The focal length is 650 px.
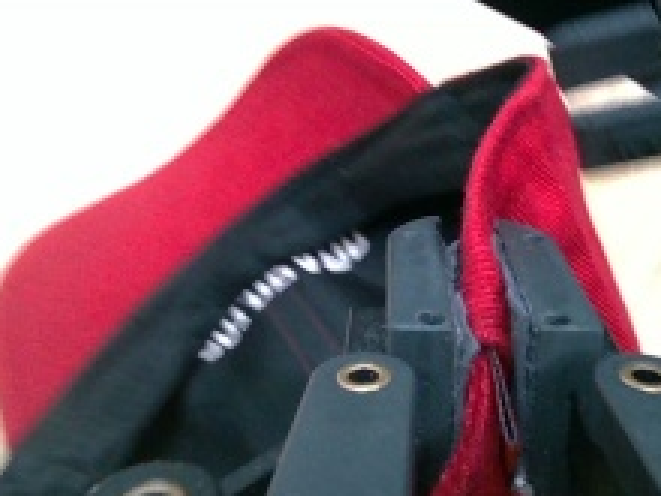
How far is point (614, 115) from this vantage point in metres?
0.19

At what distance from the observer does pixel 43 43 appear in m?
0.37

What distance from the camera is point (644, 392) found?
0.07m

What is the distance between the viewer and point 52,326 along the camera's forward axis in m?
0.25

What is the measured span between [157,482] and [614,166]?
17.9cm

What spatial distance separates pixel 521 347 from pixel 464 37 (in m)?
0.36

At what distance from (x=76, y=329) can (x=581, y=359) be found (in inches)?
8.23

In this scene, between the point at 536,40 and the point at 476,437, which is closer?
the point at 476,437

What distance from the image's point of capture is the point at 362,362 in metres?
0.08

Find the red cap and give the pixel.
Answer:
[214, 220]

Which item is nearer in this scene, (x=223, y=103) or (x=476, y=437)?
(x=476, y=437)

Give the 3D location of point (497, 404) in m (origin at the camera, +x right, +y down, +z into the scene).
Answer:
(0.022, 0.021, 0.086)

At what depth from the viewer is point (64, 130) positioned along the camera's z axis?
0.33 meters

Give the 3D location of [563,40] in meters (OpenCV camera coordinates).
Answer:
(0.086, -0.077, 0.233)

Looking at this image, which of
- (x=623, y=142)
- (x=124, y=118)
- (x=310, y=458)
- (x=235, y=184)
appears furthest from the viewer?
(x=124, y=118)

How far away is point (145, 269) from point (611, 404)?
0.725 ft

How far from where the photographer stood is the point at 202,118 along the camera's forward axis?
34.4cm

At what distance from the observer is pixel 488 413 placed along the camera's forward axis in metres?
0.08
